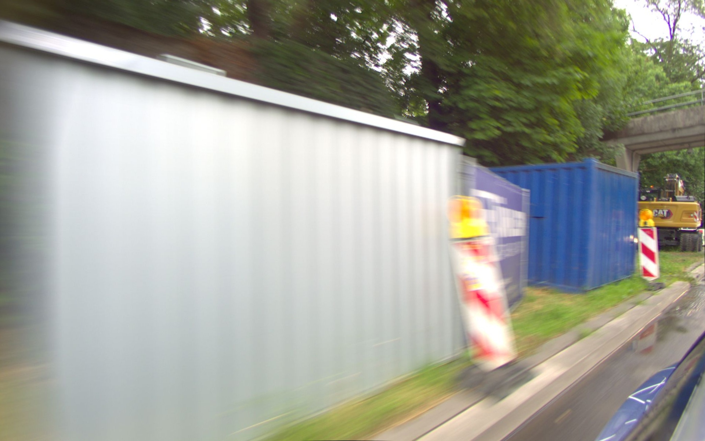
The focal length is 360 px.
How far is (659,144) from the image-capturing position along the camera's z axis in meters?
15.9

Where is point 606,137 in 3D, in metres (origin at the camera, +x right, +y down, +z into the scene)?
(11.16, -3.26, 15.75)

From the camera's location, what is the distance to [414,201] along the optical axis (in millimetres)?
3069

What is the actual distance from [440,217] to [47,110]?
2812mm

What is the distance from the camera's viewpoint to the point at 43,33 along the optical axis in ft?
4.90

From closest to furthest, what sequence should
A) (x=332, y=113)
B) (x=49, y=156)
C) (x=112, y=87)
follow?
1. (x=49, y=156)
2. (x=112, y=87)
3. (x=332, y=113)

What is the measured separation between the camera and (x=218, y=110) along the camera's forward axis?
6.75 ft

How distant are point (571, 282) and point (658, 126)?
12219 millimetres

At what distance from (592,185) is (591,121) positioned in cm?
966

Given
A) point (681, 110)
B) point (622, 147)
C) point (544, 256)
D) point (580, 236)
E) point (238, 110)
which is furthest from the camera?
point (622, 147)

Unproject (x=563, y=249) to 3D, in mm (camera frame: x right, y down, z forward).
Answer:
(4469, 666, 7540)

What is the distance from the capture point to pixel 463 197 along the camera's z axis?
10.8 ft

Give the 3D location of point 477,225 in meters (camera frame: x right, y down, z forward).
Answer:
(1.30, 0.09, 3.65)

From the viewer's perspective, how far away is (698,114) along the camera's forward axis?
13673 mm

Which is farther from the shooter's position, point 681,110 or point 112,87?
point 681,110

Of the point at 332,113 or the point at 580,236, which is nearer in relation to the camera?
the point at 332,113

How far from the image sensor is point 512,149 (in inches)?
583

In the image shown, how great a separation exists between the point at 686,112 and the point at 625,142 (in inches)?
96.7

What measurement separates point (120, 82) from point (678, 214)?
23.5 m

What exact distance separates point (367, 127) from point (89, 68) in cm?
176

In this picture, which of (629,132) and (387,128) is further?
(629,132)

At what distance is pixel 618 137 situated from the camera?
15.5 metres

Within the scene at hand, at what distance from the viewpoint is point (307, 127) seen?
95.7 inches
